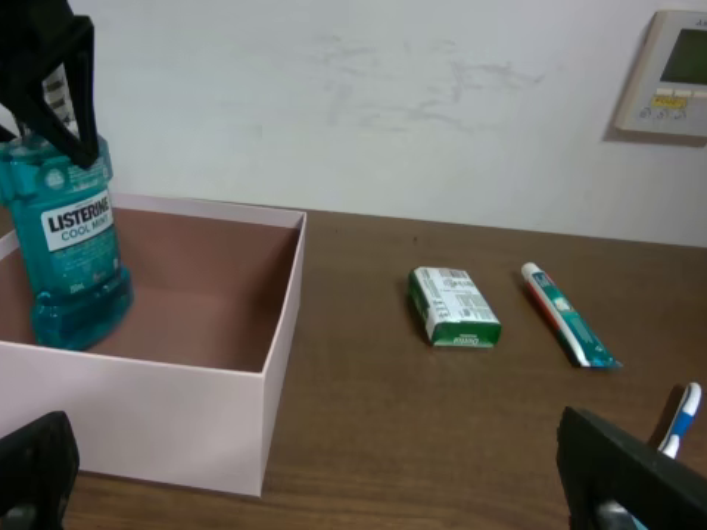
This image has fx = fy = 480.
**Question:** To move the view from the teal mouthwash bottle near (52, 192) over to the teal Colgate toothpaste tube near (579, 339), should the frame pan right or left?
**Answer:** right

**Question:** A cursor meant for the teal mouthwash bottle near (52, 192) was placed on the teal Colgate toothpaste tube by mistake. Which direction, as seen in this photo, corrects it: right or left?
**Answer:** left

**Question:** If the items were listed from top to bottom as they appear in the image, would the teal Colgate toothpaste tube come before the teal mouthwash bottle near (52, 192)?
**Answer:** no

